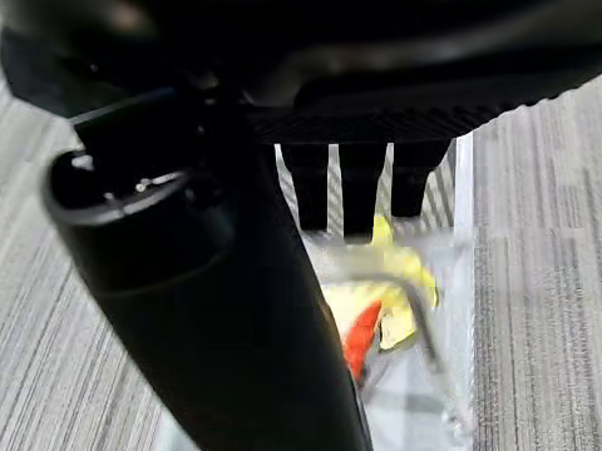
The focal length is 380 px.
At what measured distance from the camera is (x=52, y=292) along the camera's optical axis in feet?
2.881

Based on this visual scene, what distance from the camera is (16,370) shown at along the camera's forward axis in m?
0.797

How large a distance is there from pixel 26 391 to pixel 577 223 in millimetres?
1068

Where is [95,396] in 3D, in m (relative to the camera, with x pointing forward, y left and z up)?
(0.712, 0.379, -0.319)

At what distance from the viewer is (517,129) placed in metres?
0.734

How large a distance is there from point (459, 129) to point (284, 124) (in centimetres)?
3.5

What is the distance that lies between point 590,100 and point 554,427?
0.614 m

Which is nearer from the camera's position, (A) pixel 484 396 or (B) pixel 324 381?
(B) pixel 324 381

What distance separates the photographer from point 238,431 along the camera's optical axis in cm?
7.2

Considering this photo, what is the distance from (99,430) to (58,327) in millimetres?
258

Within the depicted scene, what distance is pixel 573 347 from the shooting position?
0.519 meters

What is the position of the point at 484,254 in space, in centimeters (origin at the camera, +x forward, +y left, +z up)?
(62.9, -31.7, -5.0)

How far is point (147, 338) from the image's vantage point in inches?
2.38

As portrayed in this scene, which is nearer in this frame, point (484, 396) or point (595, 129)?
point (484, 396)

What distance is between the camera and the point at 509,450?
0.478 meters

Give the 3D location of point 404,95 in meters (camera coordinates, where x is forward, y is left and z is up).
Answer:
(0.058, -0.016, 0.019)

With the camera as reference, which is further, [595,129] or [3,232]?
[3,232]

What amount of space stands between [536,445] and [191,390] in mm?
598

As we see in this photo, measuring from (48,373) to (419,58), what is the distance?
937 mm

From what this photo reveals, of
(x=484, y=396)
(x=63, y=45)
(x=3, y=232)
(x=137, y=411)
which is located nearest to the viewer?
(x=63, y=45)

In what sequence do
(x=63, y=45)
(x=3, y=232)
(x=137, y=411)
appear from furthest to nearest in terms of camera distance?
(x=3, y=232)
(x=137, y=411)
(x=63, y=45)

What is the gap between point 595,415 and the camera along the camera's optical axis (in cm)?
47.0

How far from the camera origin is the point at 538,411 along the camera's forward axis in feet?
1.614
